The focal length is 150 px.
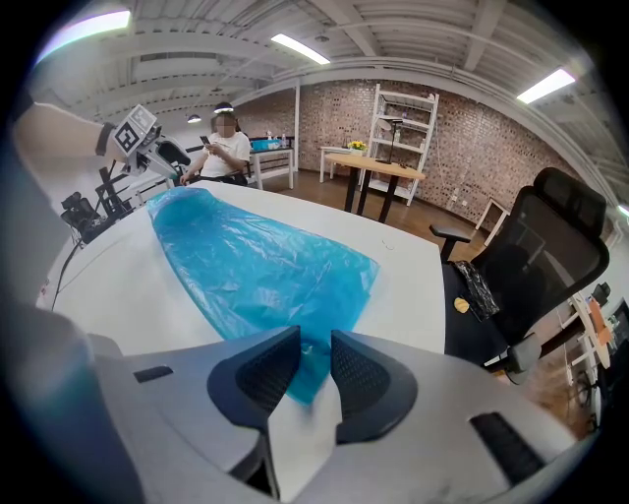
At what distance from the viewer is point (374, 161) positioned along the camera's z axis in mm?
1253

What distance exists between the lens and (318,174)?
141.27 inches

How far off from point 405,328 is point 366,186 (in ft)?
6.11

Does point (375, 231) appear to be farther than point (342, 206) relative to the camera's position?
No

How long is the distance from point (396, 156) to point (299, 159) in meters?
2.57

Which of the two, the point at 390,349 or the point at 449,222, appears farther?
the point at 449,222

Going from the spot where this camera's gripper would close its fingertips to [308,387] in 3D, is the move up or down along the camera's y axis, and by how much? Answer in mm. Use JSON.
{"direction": "down", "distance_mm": 37}

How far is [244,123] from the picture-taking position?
384.1 centimetres

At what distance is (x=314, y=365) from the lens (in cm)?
9.9

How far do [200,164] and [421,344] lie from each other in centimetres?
194.6

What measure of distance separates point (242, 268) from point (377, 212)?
2315 mm

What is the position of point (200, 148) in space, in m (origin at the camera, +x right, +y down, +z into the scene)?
(-2.008, -1.856, 1.848)

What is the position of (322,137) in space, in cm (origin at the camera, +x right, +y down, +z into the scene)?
(17.6, -288.1, 307.4)

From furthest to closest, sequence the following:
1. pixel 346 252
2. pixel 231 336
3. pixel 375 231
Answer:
pixel 375 231, pixel 346 252, pixel 231 336

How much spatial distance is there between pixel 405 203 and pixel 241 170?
2789mm

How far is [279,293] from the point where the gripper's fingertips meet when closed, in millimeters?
45

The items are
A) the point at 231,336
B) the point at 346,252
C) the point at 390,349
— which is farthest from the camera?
the point at 346,252

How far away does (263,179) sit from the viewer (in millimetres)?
3248

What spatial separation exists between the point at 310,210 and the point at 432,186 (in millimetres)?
3477

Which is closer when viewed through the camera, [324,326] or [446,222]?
[324,326]

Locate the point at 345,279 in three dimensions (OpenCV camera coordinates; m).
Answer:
(0.031, 0.025, 0.154)

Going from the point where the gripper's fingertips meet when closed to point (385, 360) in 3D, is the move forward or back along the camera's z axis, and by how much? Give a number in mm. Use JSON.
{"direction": "back", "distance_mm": 46}

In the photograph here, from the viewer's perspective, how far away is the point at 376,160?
130.4 centimetres

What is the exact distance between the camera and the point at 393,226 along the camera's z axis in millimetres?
1823

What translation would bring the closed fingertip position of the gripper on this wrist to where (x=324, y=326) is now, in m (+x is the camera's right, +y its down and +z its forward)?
(0.015, 0.006, 0.009)

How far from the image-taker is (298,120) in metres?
3.00

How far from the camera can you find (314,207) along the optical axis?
28.4cm
